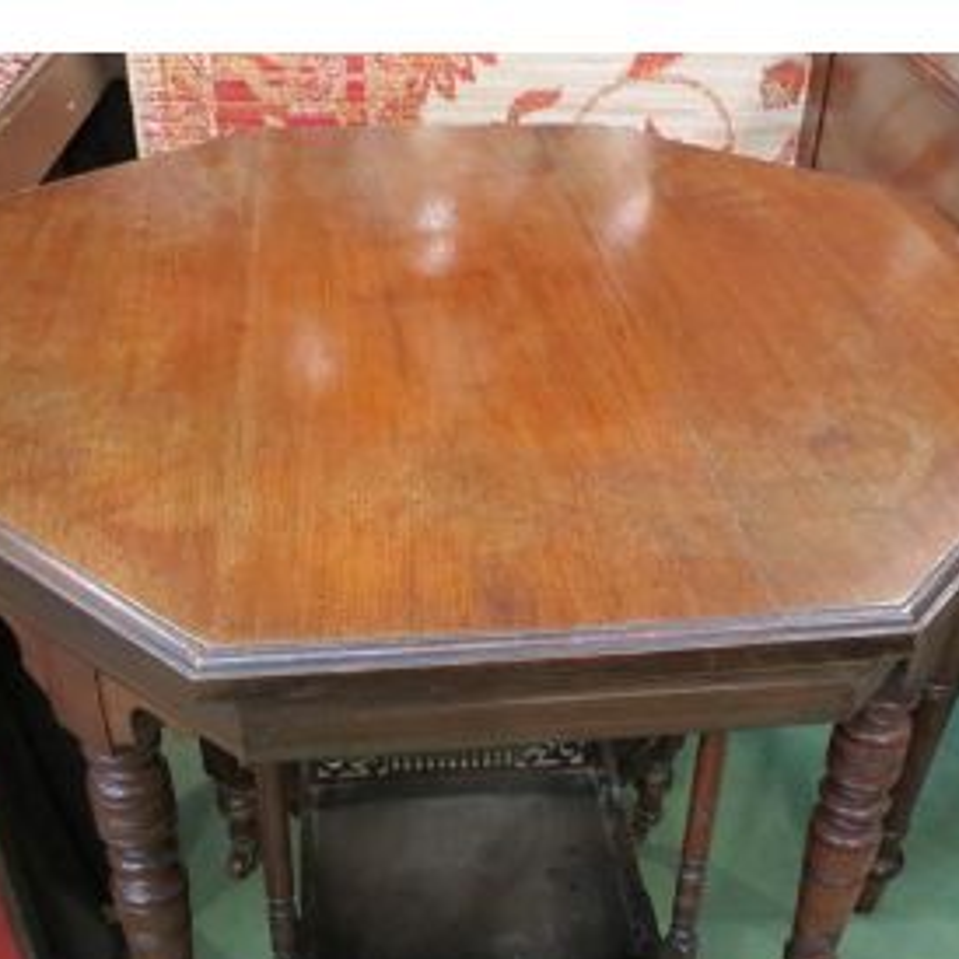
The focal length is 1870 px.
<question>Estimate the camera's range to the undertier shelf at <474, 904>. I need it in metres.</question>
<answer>1.75</answer>
